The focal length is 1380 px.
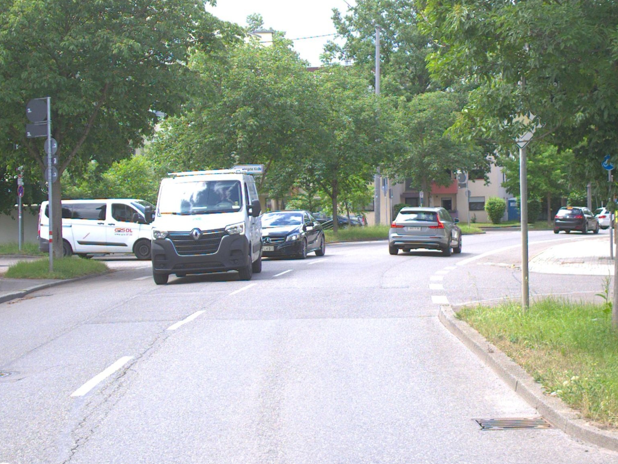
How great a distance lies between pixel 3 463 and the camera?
323 inches

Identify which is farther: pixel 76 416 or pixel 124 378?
pixel 124 378

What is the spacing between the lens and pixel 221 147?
55656 millimetres

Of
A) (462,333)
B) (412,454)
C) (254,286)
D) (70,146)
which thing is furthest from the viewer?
(70,146)

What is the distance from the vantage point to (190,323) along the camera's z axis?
716 inches

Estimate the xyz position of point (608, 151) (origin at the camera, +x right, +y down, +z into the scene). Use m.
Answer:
(8.25, -2.21, 38.19)

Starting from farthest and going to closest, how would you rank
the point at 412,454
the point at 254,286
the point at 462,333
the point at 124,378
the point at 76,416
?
the point at 254,286, the point at 462,333, the point at 124,378, the point at 76,416, the point at 412,454

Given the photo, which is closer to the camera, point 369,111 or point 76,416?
point 76,416

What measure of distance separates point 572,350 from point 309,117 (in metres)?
41.8

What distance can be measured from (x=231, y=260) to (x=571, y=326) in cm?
1372

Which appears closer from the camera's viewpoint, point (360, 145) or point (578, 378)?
point (578, 378)

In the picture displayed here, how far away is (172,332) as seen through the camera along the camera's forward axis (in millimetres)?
16898

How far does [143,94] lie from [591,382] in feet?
87.3

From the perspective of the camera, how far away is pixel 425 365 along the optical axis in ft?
43.6

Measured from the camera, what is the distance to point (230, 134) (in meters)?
54.1

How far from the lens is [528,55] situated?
13738 millimetres

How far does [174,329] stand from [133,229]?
89.7 ft

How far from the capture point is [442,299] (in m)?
22.6

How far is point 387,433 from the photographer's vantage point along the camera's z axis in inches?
366

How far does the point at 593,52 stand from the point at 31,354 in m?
7.04

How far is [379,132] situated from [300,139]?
40.0 ft

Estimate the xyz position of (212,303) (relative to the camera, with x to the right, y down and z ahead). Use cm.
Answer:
(-153, 112, 2187)

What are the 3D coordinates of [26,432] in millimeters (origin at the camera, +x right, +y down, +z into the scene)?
(-1893, 1334, 9287)
